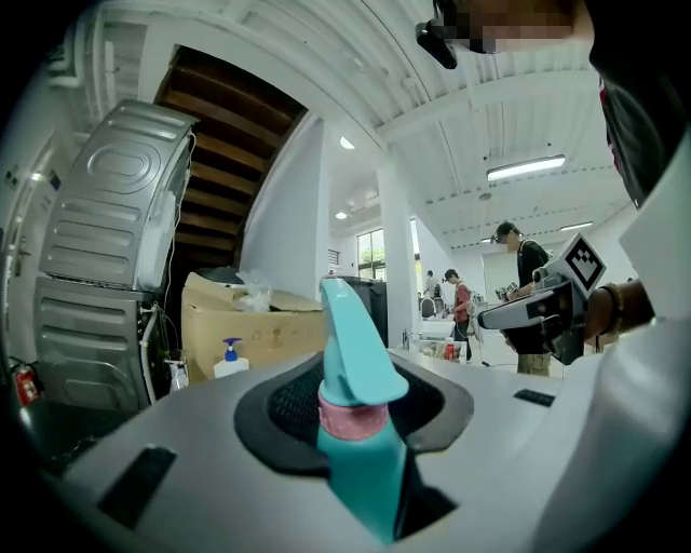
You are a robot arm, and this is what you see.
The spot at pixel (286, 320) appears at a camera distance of 489 mm.
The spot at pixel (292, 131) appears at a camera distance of 1180 mm.
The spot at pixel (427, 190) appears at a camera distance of 2519 mm.
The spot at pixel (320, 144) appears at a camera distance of 1078 mm.
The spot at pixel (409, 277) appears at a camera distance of 1404 mm.
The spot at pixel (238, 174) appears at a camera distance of 1329 mm.
